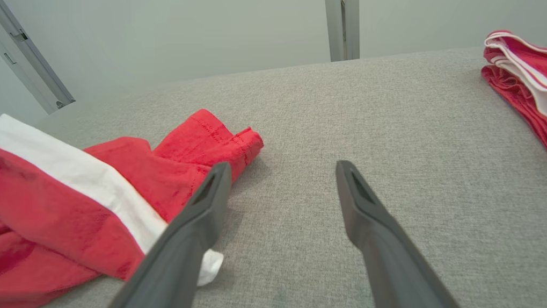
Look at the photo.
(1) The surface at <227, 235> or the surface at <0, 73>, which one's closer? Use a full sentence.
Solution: Comparing how far the surface at <0, 73> and the surface at <227, 235> are from the camera, the nearer is the surface at <227, 235>.
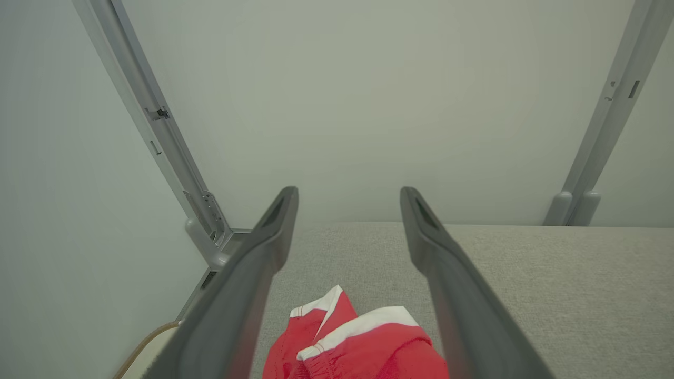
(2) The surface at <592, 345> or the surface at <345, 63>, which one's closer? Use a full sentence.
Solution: Comparing how far the surface at <345, 63> and the surface at <592, 345> are from the camera, the nearer is the surface at <592, 345>.
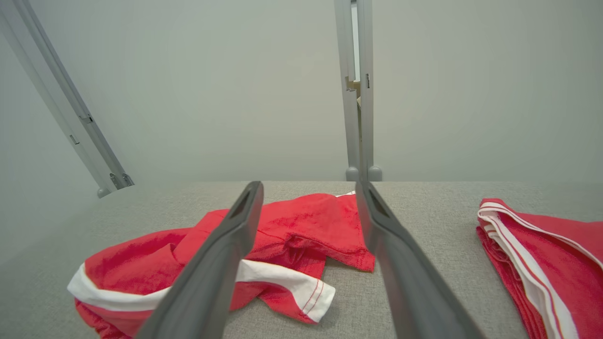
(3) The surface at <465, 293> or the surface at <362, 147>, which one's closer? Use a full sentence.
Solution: Comparing how far the surface at <362, 147> and the surface at <465, 293> are from the camera, the nearer is the surface at <465, 293>.
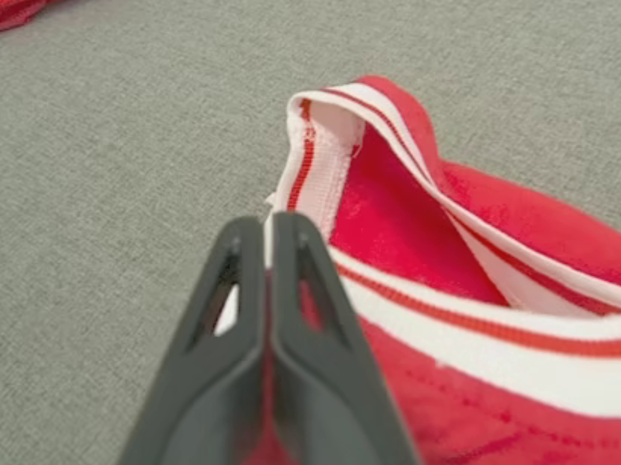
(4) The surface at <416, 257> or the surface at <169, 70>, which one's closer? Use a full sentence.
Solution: Comparing how far the surface at <169, 70> and the surface at <416, 257> are from the camera, the nearer is the surface at <416, 257>.
